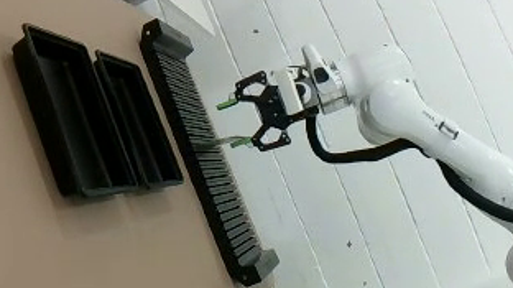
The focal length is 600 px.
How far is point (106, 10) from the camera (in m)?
0.880
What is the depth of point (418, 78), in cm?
205.0
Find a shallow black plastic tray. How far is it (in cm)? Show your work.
Position in the image: (134, 109)
Edge pixels: (112, 56), (163, 186)
Size in the image = sqrt((163 - 112)^2 + (186 - 56)^2) = 140 px
Actual size: about 18.7 cm
Depth = focal length * actual size / size in the image = 600 * 18.7 / 140 = 80.1 cm
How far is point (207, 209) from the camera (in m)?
0.971
